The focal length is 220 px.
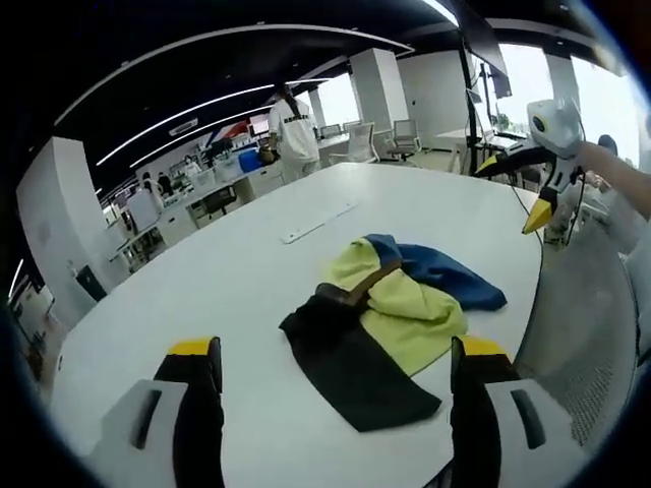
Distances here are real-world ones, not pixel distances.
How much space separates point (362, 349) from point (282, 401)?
13.6 cm

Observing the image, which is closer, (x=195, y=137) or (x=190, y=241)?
(x=190, y=241)

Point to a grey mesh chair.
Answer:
(590, 356)

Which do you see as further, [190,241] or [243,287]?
[190,241]

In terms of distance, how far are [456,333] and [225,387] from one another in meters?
0.359

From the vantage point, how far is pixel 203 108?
3.931 meters

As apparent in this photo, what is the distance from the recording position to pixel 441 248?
427mm

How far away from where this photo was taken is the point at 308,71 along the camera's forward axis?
13.632 ft

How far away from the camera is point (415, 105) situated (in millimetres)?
3982

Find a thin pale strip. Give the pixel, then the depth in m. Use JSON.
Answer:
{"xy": [317, 222], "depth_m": 0.659}

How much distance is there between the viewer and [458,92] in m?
3.057

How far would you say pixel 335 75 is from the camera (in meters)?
4.829

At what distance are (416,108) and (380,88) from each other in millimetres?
1233

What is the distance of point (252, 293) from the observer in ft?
1.440

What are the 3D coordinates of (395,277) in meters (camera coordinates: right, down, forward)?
(0.098, 0.050, 0.348)

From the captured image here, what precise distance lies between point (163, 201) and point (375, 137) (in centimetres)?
454.2

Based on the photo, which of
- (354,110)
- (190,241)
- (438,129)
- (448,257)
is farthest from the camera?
(354,110)

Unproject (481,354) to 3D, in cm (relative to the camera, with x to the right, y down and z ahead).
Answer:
(6.6, 4.9, 7.2)

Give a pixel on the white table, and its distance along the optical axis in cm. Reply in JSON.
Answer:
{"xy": [233, 275], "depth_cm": 51.7}

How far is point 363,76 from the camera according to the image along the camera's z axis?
132.67 inches
